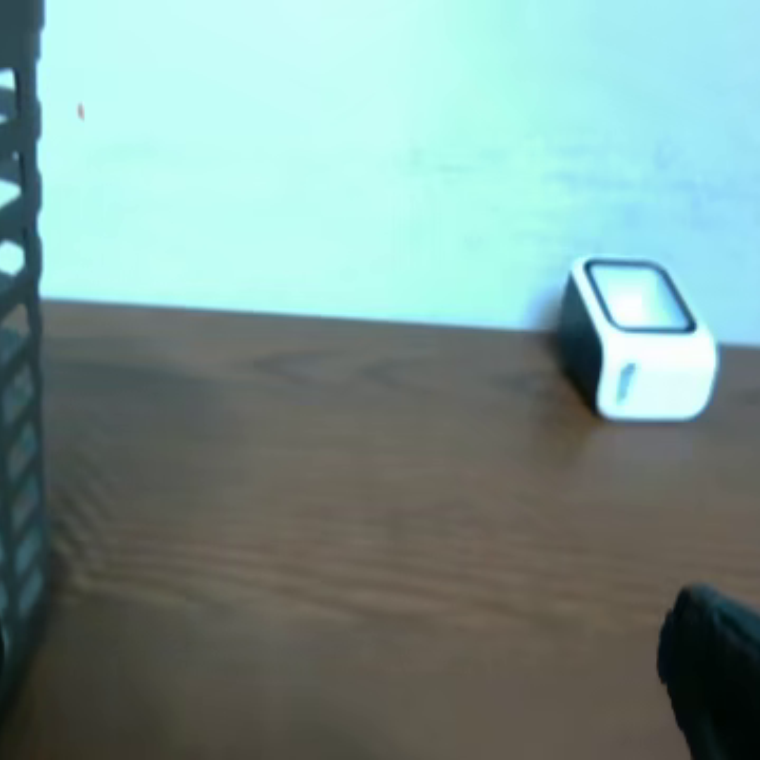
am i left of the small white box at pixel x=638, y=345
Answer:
Yes
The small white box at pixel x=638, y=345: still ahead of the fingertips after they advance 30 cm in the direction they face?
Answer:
Yes
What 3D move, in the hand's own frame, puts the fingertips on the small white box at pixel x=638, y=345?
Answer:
Right: 21.6 cm, down: 11.5 cm and forward: 36.9 cm
